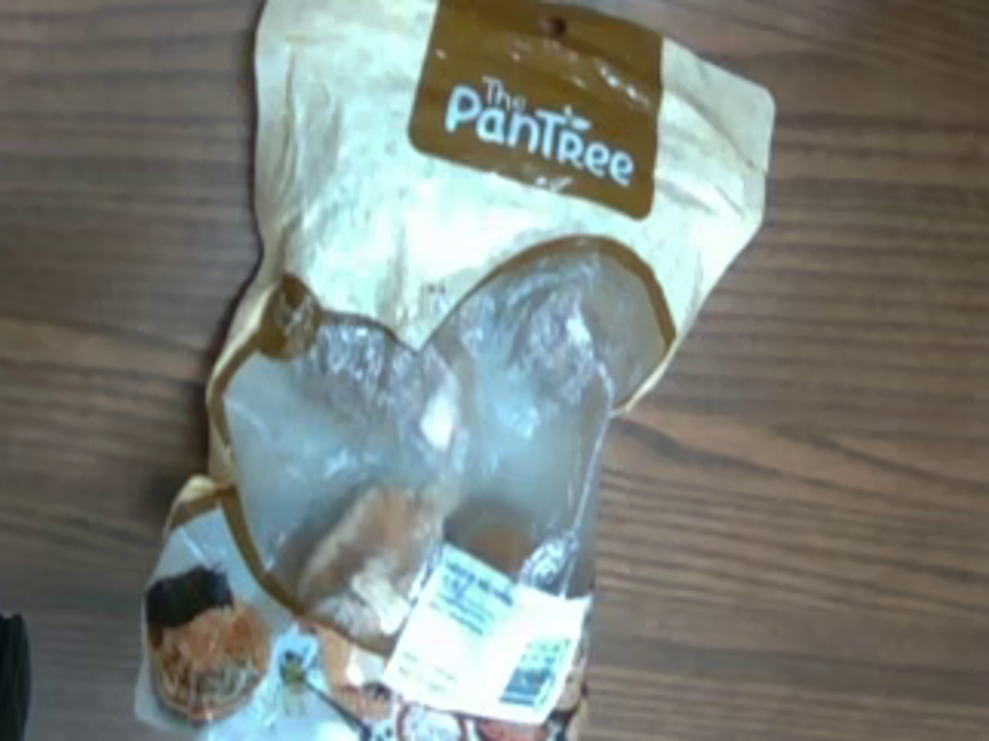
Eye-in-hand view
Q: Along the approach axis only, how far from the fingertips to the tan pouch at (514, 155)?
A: 18.0 cm
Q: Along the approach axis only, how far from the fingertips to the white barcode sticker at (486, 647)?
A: 12.7 cm
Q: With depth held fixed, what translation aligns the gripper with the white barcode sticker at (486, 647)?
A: right 0.1 cm, down 13.0 cm
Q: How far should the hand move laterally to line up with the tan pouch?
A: right 0.8 cm
